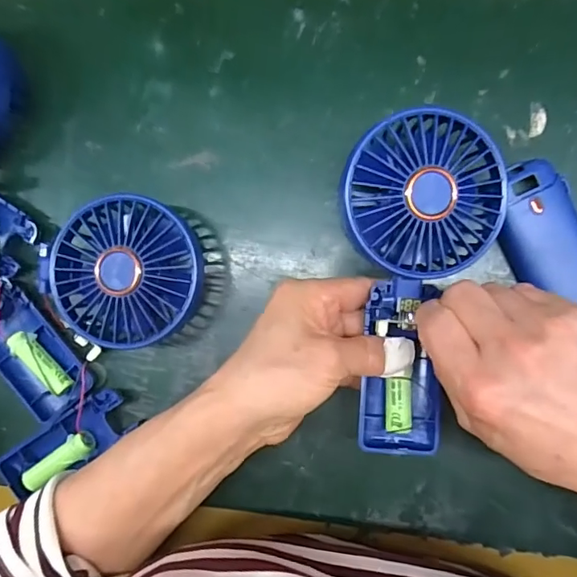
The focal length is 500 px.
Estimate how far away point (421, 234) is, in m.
0.252
